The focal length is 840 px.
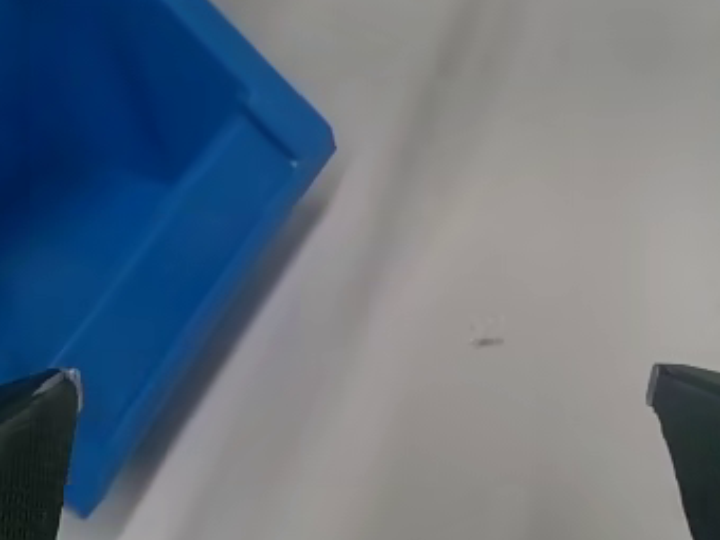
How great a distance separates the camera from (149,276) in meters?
0.196

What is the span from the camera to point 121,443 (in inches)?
7.37

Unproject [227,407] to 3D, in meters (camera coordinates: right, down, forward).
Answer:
(-0.036, 0.037, 0.223)

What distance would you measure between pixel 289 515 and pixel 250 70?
11.2 centimetres

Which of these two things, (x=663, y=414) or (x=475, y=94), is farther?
(x=475, y=94)

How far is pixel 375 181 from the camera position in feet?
0.878

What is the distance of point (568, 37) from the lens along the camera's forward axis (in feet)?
0.985

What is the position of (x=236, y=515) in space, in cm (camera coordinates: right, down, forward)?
(-3.1, 6.1, 20.4)

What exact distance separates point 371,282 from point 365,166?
1.87 inches

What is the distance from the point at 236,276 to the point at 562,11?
172 millimetres

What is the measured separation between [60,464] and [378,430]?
0.128m

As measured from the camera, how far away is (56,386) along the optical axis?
0.304ft

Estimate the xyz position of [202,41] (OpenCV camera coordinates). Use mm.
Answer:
(-39, -57, 209)

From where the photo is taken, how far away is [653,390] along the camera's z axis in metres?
0.106

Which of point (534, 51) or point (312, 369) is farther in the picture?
point (534, 51)

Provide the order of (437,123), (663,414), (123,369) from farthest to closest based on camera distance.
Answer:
(437,123) > (123,369) > (663,414)

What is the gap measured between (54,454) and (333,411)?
0.132 metres

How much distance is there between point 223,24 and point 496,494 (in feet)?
0.438

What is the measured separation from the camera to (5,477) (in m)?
0.075

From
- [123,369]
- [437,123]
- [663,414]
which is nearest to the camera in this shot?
[663,414]

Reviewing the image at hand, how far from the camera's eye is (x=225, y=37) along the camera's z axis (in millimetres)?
212

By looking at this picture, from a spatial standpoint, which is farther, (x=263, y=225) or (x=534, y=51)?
(x=534, y=51)

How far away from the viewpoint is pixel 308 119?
22.2 cm
